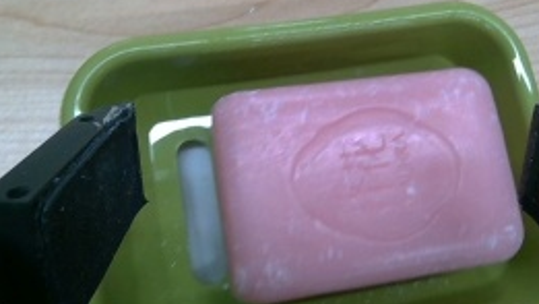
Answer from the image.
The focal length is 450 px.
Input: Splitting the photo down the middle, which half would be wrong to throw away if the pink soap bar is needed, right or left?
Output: right
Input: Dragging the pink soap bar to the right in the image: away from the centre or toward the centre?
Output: away from the centre
